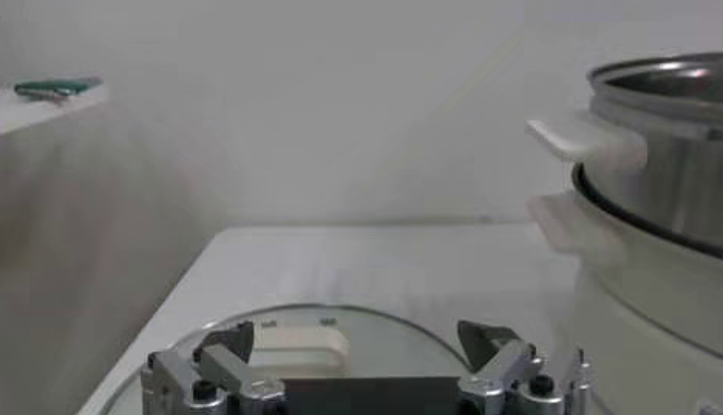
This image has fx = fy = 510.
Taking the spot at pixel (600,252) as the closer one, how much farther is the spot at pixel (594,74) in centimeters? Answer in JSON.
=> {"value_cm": 6.2}
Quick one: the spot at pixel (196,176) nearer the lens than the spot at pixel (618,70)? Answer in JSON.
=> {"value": false}
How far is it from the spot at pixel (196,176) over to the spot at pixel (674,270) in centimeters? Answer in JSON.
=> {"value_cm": 57.0}
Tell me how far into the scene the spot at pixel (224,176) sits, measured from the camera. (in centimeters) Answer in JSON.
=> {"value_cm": 68.2}
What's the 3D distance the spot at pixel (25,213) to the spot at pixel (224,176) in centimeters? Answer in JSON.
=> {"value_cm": 32.0}
